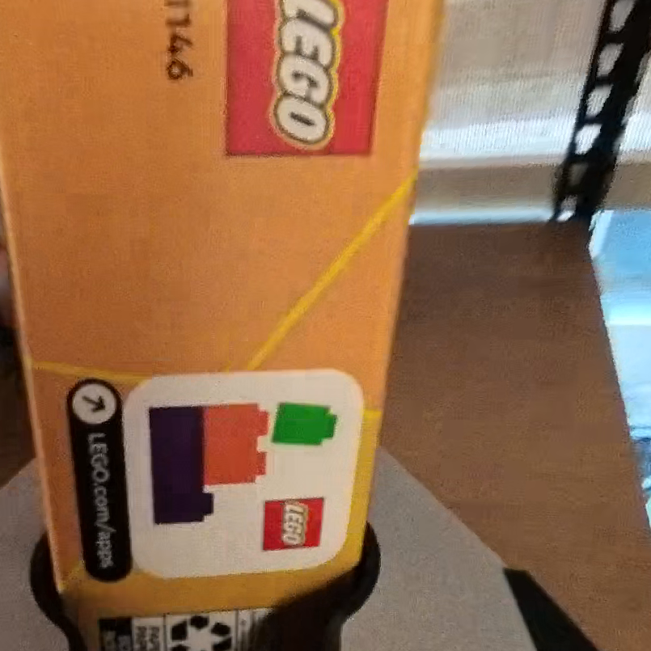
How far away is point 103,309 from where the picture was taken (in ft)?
0.217

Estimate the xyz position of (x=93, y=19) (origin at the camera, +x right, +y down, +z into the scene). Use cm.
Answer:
(-2.0, -2.4, 5.9)

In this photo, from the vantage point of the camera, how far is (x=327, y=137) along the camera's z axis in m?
0.068

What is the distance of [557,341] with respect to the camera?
558mm

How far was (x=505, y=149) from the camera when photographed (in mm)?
683

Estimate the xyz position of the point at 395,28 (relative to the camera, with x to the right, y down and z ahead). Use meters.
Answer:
(0.005, -0.025, 0.068)

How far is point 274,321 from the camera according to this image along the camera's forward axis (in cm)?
7.2

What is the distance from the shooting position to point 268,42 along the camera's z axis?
64 millimetres

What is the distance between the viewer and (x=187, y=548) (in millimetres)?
78

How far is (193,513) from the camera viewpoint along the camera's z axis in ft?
0.252

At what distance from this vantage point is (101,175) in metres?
0.063
